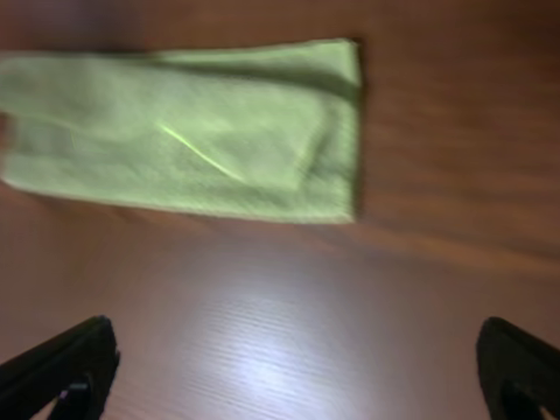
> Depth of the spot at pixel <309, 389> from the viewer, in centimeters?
I'd estimate 27.3 cm.
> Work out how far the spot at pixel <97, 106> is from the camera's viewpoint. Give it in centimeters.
The depth is 32.7 cm.
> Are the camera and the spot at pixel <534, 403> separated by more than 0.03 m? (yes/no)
Yes
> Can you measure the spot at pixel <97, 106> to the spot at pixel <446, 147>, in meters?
Around 0.281 m, point to point.
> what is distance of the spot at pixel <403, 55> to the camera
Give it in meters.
Roughly 0.244 m.
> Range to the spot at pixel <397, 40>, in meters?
Its depth is about 0.245 m.
